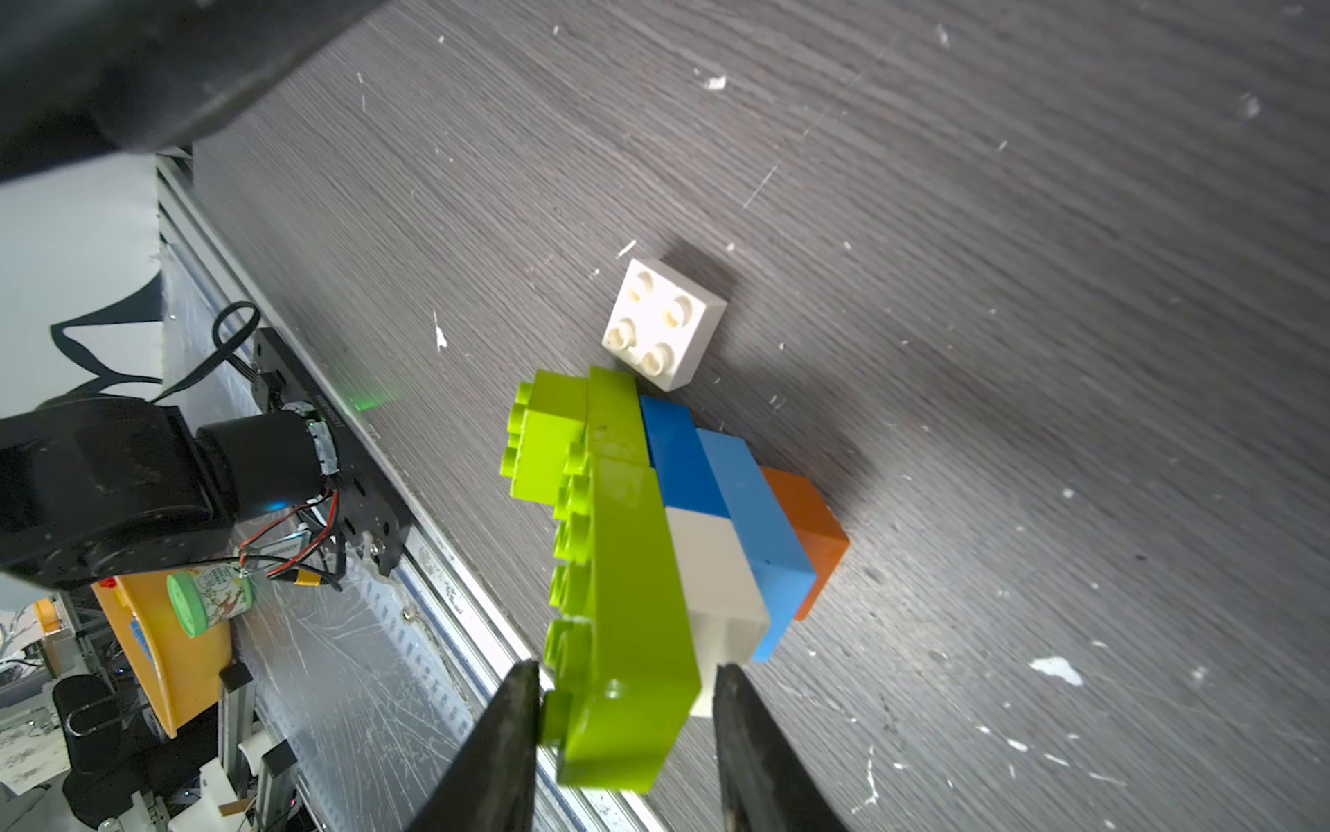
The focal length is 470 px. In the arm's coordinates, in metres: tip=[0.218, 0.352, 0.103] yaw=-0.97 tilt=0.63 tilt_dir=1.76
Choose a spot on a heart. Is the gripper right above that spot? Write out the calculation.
Heart: at (626, 563)
Where the gripper would land: (672, 688)
Offset right in the picture ≈ -0.009 m
Offset up in the picture ≈ 0.024 m
Picture right, in the arm's axes = (cos(yaw), sin(yaw)) = (cos(-0.97), sin(-0.97)) = (0.565, -0.825)
Picture up, in the arm's axes = (-sin(yaw), cos(yaw)) = (0.825, 0.565)
Move = offset right * picture right + offset up * picture up = -0.009 * (0.565, -0.825) + 0.024 * (0.825, 0.565) = (0.015, 0.021) m
Target = tip + move = (0.218, 0.352) + (0.015, 0.021) = (0.233, 0.373) m
Length of the move = sqrt(0.015^2 + 0.021^2) = 0.026 m
Lined up (within 0.02 m)? 0.026 >= 0.02, so no
